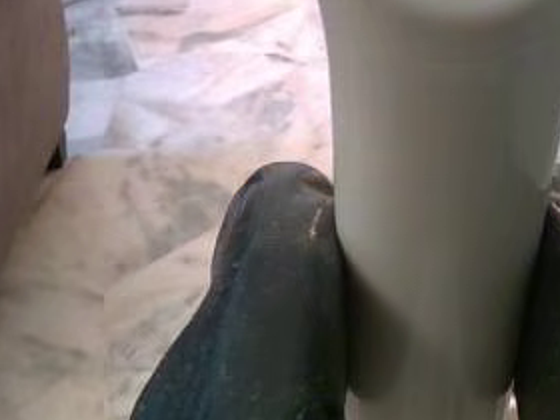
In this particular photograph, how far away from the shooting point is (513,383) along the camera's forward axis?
9.0 centimetres

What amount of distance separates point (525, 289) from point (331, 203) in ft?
0.072

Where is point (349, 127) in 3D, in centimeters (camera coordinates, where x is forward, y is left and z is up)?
(7.2, -0.6, 0.7)

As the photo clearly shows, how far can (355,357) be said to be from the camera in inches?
3.46

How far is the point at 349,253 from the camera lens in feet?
0.262

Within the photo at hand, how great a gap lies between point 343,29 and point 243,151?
1.516 meters

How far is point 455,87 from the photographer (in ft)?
0.206

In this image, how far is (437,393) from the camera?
86 mm

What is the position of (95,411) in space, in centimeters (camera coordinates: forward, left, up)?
(110.2, 23.6, -25.9)

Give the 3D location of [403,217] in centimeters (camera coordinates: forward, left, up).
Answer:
(7.3, -1.1, -0.1)

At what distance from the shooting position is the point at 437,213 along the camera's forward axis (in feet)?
0.234

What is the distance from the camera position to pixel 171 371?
71 mm

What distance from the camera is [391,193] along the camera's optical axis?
0.072m

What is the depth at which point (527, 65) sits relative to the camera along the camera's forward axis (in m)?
0.062
